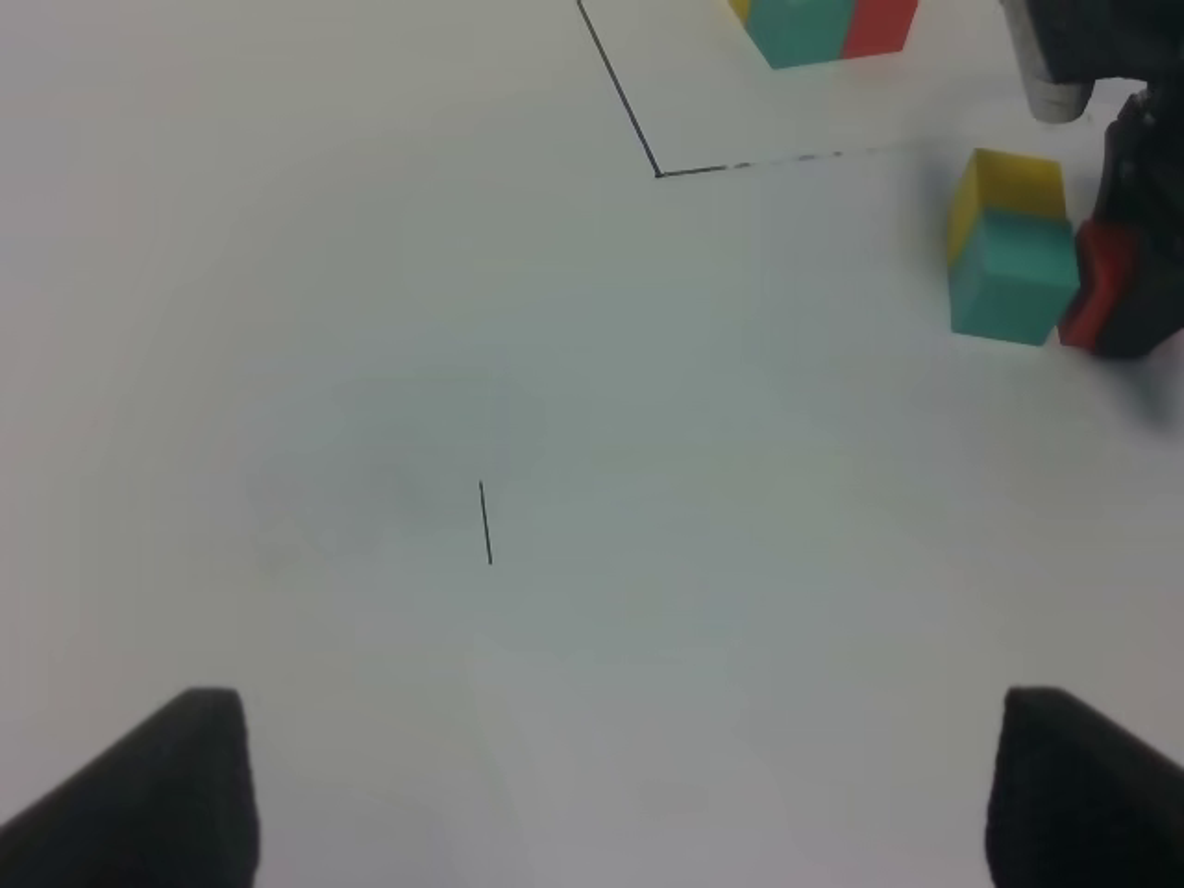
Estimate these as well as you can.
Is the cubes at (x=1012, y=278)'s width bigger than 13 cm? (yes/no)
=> no
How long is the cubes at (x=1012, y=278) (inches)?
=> approximately 3.3 in
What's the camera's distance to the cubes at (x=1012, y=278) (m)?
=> approximately 0.464 m
